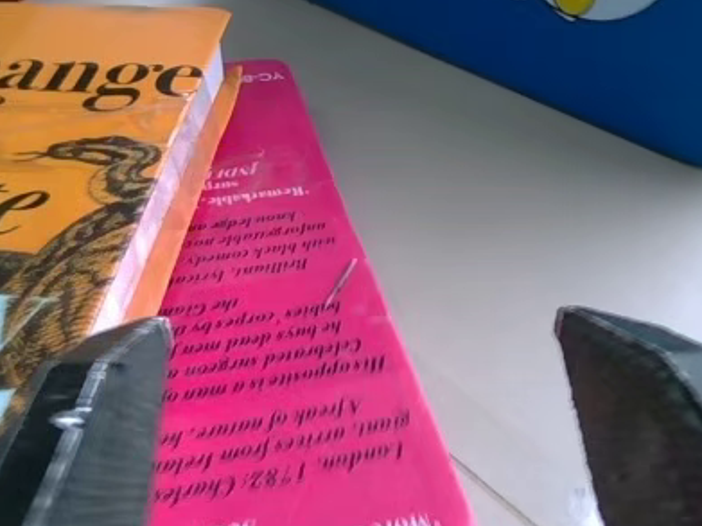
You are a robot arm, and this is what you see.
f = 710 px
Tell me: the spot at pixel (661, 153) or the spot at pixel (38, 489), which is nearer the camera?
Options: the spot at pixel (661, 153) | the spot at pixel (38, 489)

the spot at pixel (38, 489)

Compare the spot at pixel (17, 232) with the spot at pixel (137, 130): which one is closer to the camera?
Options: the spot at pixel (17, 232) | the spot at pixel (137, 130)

the spot at pixel (17, 232)

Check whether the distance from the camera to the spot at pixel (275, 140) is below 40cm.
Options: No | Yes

Yes

